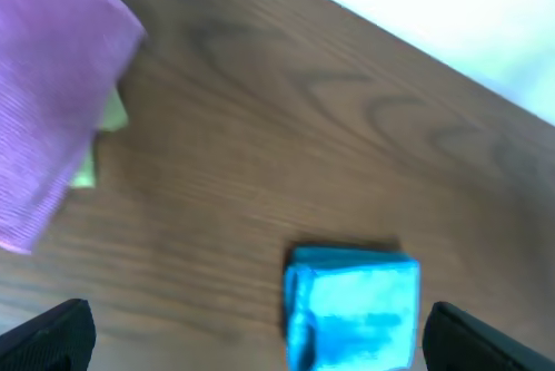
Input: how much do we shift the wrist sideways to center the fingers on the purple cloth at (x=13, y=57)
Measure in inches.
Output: left 4.5
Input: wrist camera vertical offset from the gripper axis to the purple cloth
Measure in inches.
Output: up 2.2
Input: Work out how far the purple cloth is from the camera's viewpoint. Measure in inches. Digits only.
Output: 6.6
